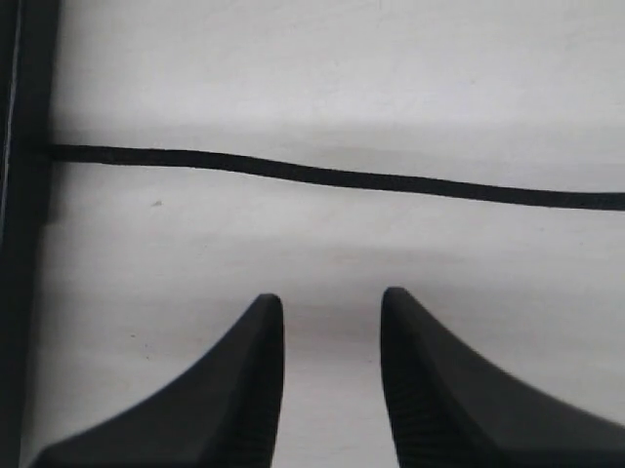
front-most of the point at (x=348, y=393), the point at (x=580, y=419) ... the point at (x=580, y=419)
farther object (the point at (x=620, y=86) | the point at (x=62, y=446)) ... the point at (x=620, y=86)
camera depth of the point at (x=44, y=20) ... 0.183 meters
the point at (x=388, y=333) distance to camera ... 0.106 meters
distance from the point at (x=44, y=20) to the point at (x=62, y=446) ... 0.176 meters
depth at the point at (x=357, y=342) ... 0.203 meters
